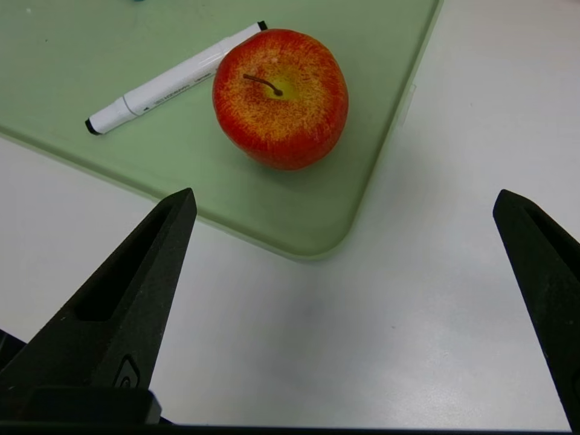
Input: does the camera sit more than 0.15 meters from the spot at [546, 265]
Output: No
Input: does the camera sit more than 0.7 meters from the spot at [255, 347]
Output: No
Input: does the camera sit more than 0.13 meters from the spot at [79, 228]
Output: Yes
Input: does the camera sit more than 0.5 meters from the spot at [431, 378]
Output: No
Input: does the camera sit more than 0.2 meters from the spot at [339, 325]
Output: Yes
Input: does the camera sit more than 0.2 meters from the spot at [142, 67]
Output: Yes
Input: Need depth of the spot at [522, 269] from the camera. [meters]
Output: 0.095 meters
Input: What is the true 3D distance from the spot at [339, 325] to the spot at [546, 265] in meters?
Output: 0.189 meters
